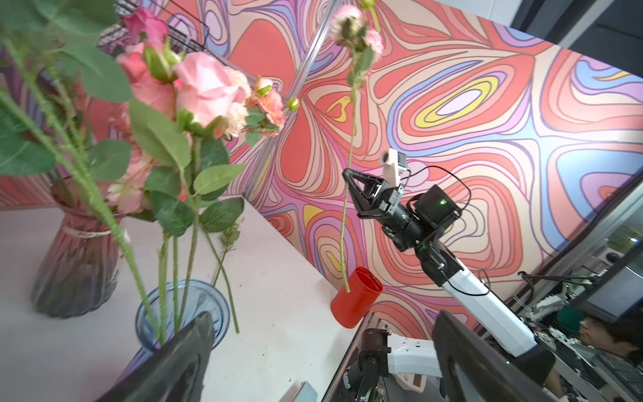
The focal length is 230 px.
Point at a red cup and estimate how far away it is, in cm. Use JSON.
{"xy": [355, 302], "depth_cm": 69.1}
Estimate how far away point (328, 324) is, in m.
0.684
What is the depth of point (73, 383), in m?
0.329
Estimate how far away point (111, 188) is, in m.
0.202
